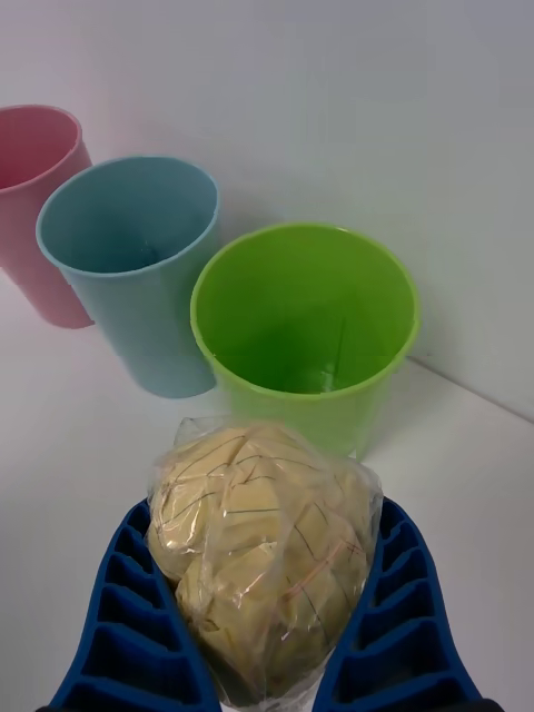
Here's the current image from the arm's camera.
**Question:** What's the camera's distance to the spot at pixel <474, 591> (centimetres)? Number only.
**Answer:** 39.8

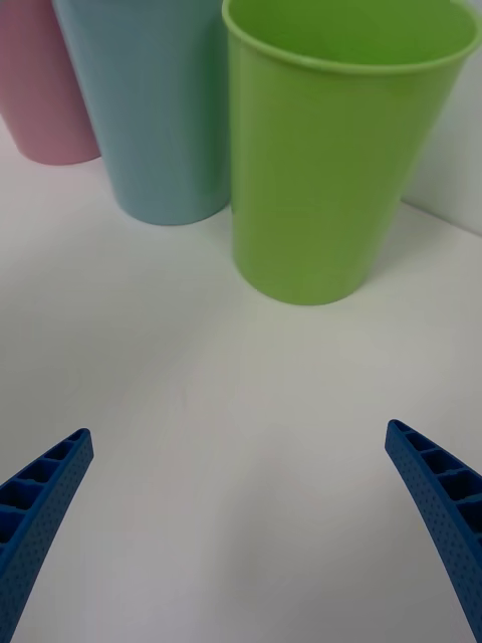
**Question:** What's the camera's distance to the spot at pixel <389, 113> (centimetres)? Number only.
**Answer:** 22.6

